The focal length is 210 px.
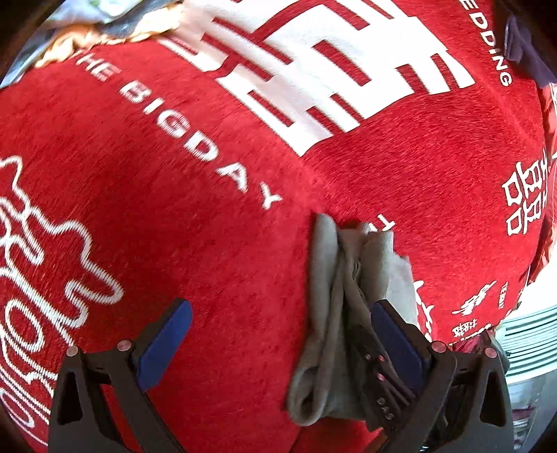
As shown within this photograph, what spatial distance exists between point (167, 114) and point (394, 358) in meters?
0.231

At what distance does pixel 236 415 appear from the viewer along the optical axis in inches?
4.59

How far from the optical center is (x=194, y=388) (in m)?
0.104

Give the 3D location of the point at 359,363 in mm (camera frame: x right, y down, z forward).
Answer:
(81, 128, 181)

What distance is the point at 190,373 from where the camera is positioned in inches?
4.19

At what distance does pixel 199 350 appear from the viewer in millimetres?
117

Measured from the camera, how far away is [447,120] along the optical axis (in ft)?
0.696

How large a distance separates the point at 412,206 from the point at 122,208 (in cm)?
40.0

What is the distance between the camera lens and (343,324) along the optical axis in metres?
0.201

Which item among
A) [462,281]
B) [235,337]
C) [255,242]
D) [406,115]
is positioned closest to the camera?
[235,337]

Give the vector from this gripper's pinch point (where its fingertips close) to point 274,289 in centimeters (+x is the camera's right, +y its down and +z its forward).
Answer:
(-0.4, 0.9, 5.0)

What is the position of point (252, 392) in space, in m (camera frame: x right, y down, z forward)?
(-0.021, 0.119, 0.133)

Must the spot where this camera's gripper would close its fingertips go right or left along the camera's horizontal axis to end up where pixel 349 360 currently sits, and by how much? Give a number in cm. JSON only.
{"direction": "right", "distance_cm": 7.2}

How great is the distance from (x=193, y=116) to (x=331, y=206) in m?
0.230

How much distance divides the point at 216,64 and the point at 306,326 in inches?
13.75

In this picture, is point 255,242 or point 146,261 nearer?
point 146,261

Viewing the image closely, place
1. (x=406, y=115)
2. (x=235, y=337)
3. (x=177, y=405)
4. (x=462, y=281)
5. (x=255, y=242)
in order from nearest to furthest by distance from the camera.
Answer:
(x=177, y=405), (x=235, y=337), (x=255, y=242), (x=406, y=115), (x=462, y=281)

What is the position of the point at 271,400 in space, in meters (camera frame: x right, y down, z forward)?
(-0.007, 0.136, 0.143)

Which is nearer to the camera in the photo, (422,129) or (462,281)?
(422,129)

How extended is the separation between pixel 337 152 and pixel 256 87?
0.153 metres

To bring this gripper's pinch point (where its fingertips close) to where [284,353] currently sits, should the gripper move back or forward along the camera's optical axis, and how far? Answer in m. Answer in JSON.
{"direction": "forward", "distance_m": 0.037}

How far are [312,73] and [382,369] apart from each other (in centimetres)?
32.7

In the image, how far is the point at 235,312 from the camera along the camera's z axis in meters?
0.145

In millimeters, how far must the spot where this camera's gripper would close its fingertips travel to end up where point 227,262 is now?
46

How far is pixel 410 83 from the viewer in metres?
0.187

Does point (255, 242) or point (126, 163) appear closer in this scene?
point (126, 163)

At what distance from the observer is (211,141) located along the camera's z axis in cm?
17.5
